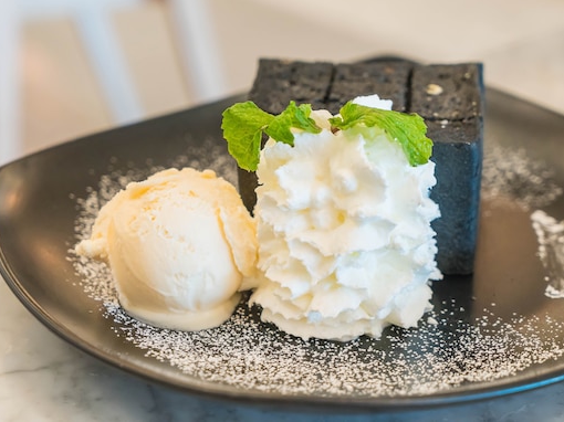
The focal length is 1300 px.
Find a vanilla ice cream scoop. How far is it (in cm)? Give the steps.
Location: (176, 248)
Edges: (107, 203), (251, 287)
Size in the image = sqrt((251 - 107)^2 + (287 - 203)^2) = 167 px
Real size: about 6.0 cm
Depth = focal length * real size / size in the image = 1300 * 6.0 / 167 = 46.7 cm
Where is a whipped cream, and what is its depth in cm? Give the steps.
Location: (344, 233)
Edges: (346, 339), (355, 101)
Size in the image = sqrt((355 - 346)^2 + (339 - 101)^2) = 238 px
Real size: about 8.3 cm
Depth = focal length * real size / size in the image = 1300 * 8.3 / 238 = 45.3 cm
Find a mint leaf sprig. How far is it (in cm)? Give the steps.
Location: (299, 117)
Edges: (221, 126), (425, 130)
Size in the image = sqrt((425 - 221)^2 + (130 - 126)^2) = 204 px
Real size: about 7.0 cm
Depth = focal length * real size / size in the image = 1300 * 7.0 / 204 = 44.6 cm
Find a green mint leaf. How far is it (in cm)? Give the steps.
Location: (390, 127)
Edges: (342, 108), (431, 146)
Size in the image = sqrt((431 - 342)^2 + (146 - 108)^2) = 97 px
Real size: about 3.3 cm
Depth = focal length * real size / size in the image = 1300 * 3.3 / 97 = 44.2 cm
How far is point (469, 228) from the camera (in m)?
0.500
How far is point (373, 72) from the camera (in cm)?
53.9
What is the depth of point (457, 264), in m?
0.502
